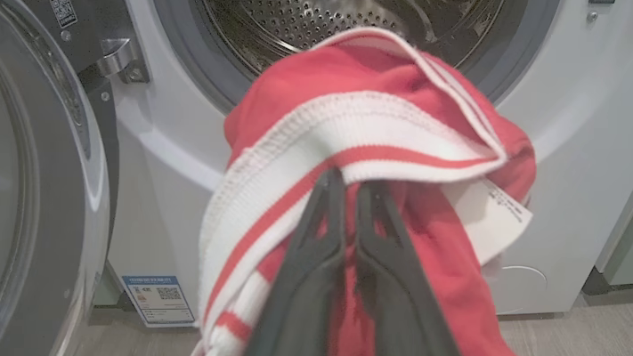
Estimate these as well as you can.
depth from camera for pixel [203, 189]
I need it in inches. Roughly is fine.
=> Roughly 19 in.
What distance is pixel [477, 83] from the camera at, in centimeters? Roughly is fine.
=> Roughly 40 cm from the viewpoint.
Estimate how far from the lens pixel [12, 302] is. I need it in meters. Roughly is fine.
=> 0.28 m.
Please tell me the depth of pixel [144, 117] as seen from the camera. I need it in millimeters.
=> The depth is 434 mm.
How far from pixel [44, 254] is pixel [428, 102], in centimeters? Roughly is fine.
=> Around 26 cm, point to point.
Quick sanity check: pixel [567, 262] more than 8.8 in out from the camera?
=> yes
